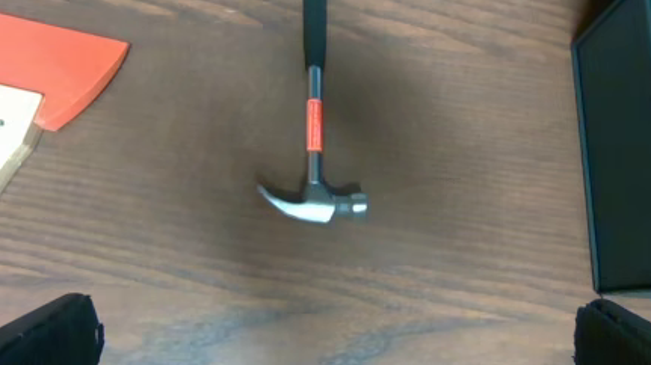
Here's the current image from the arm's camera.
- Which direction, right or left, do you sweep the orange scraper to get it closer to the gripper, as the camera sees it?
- right
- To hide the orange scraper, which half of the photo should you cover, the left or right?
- left
